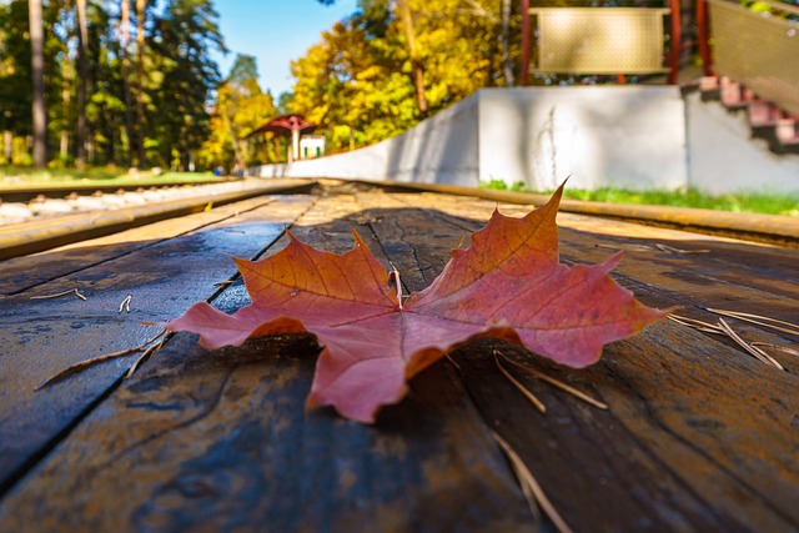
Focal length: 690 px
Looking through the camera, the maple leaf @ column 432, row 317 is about 21.1 cm away.
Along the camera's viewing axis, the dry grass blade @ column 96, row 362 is 21.1 cm out.
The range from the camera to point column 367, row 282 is 21.6 cm.
